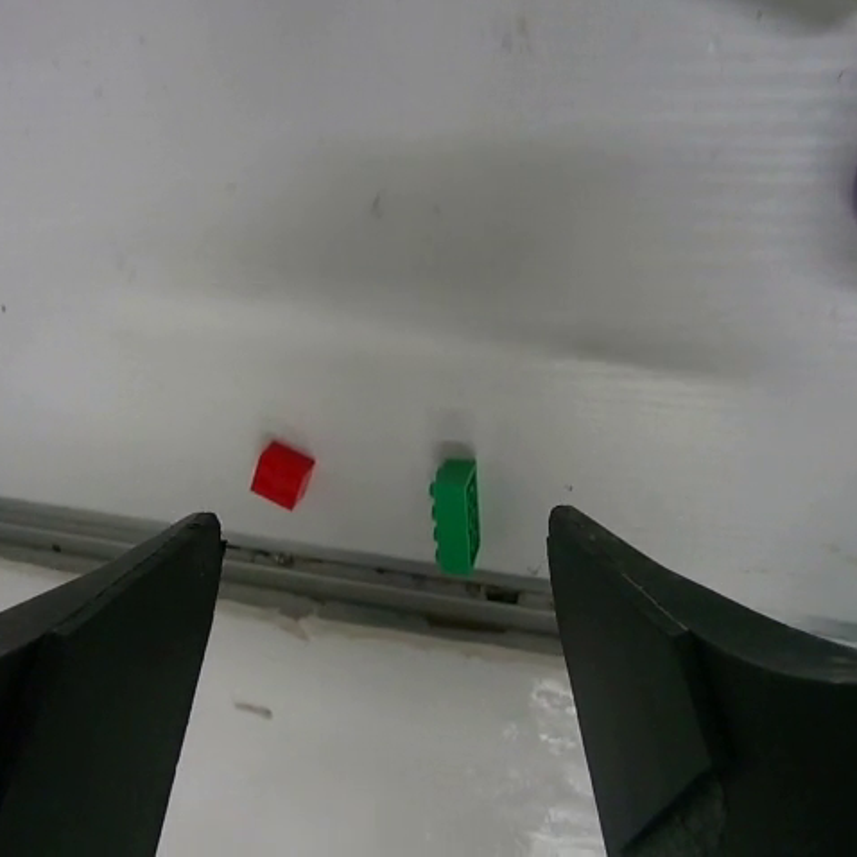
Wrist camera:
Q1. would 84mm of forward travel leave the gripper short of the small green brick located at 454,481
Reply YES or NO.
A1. NO

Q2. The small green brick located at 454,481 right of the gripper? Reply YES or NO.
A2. YES

